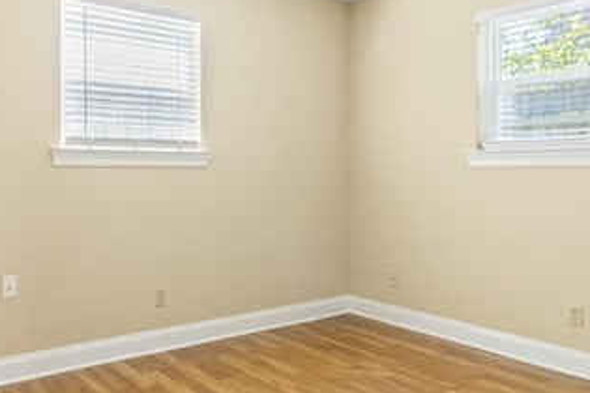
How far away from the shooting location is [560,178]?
3.42 m

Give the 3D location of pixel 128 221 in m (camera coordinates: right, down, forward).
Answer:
(-0.99, 0.15, 3.34)

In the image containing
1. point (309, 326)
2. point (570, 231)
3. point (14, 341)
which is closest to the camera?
point (14, 341)

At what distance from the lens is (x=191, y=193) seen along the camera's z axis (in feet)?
11.9

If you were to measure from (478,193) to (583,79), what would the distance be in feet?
2.81

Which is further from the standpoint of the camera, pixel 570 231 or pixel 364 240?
pixel 364 240

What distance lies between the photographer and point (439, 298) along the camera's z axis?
400cm

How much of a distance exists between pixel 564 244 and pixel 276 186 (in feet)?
5.93

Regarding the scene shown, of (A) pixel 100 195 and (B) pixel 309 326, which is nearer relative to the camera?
(A) pixel 100 195

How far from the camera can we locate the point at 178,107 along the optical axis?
141 inches

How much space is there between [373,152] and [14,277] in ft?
8.71

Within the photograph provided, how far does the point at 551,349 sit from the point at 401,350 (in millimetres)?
817

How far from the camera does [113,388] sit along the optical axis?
285 centimetres

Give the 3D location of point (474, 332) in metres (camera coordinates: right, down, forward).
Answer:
(1.11, 0.86, 3.79)

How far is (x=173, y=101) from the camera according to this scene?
356cm

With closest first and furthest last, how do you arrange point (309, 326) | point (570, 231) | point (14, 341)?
point (14, 341)
point (570, 231)
point (309, 326)

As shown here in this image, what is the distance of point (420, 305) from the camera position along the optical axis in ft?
13.5

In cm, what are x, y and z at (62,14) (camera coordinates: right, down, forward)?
(-128, -100, 307)

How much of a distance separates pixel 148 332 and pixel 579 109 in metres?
2.75

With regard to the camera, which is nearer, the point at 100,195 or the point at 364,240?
the point at 100,195

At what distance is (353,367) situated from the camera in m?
3.32

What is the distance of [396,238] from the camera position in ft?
14.0

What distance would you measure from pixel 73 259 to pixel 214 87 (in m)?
1.42
